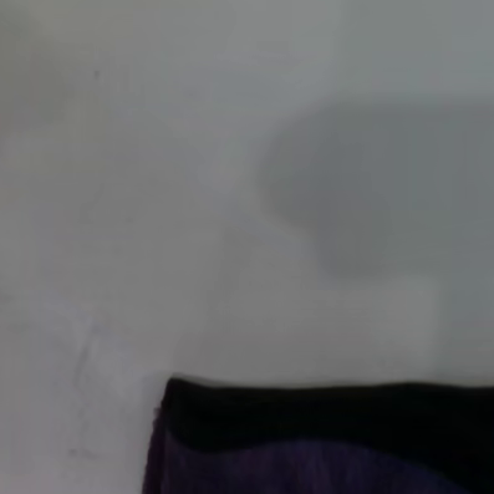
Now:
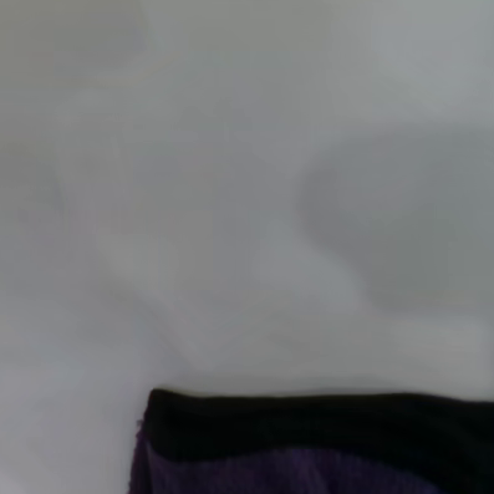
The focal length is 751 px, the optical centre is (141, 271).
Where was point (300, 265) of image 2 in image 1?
out of view
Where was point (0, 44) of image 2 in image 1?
out of view
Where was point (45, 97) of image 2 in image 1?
out of view
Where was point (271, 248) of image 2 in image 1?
out of view
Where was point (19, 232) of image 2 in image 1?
out of view
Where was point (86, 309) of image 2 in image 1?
out of view
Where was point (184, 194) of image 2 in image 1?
out of view
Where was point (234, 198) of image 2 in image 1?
out of view
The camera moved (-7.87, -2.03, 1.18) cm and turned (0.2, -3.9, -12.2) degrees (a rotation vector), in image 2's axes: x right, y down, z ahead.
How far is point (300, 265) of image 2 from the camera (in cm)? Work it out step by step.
Match in image 1: out of view, so can't triangulate
Estimated depth ≈ 23.3 cm
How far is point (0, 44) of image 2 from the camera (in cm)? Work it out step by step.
Match in image 1: out of view, so can't triangulate
Estimated depth ≈ 22.5 cm
